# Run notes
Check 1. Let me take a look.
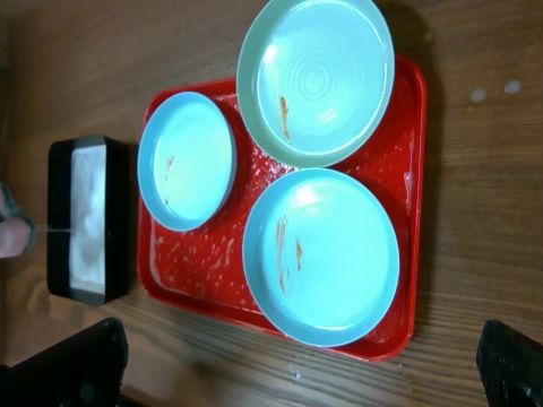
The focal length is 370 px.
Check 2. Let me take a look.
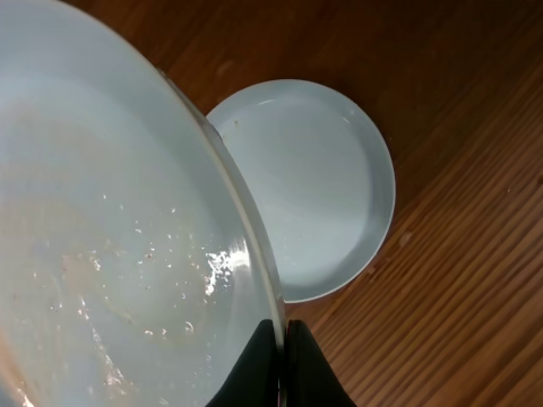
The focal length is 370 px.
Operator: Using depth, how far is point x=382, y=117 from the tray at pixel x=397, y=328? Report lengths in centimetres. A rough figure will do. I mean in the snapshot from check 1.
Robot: 20
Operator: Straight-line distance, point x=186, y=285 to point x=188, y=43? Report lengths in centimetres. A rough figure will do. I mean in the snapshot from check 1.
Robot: 34
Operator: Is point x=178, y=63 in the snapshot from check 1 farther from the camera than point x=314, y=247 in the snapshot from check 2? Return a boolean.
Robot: true
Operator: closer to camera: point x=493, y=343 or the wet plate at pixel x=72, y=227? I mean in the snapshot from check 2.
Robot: wet plate at pixel x=72, y=227
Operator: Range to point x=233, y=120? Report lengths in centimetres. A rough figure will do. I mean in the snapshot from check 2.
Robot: 32
